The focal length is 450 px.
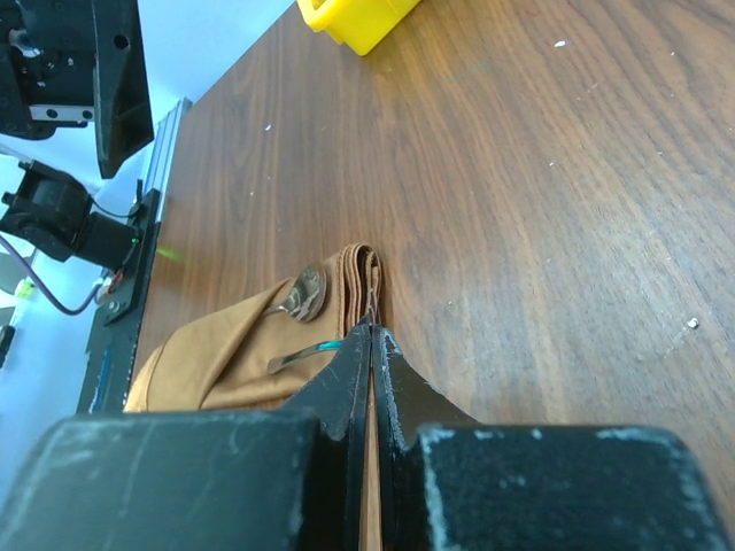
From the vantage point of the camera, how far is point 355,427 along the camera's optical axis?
69mm

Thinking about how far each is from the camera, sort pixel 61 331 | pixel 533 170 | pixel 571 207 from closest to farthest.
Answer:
pixel 571 207
pixel 533 170
pixel 61 331

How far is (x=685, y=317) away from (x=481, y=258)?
0.102 m

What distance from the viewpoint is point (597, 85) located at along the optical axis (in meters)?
0.247

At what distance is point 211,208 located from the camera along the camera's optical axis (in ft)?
1.684

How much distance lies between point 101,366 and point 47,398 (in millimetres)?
154

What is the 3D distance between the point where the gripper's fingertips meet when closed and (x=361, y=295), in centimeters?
12.9

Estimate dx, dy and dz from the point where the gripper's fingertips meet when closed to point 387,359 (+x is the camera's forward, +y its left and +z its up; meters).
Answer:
(-0.039, -0.004, -0.001)

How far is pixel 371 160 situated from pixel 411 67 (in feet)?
0.289

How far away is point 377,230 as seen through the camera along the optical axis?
0.318 metres

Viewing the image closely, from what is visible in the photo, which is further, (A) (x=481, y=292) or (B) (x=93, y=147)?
(B) (x=93, y=147)

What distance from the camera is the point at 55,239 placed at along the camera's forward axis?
502 millimetres

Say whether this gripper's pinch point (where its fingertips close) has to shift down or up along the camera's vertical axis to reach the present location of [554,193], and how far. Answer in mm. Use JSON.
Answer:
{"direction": "up", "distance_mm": 65}

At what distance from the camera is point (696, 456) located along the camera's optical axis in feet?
0.529

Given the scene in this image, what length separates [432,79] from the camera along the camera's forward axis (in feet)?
1.124

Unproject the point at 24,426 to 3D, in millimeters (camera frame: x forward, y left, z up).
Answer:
(621, 490, -200)

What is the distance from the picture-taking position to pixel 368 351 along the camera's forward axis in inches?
4.64

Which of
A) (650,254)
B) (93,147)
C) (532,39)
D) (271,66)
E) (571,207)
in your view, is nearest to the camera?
(650,254)

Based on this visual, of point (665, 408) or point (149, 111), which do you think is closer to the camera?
point (665, 408)

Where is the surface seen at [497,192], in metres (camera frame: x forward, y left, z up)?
(0.263, -0.071, 0.053)

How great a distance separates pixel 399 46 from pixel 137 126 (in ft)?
0.744

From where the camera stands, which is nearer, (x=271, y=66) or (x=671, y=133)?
(x=671, y=133)

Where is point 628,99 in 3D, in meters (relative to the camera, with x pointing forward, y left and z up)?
(0.232, -0.131, 0.095)

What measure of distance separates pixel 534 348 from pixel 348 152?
0.777 feet

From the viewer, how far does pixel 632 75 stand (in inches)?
9.28

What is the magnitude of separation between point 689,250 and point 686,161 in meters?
0.045

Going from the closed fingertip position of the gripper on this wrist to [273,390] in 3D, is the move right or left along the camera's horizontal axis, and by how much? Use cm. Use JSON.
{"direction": "left", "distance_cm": 6.9}
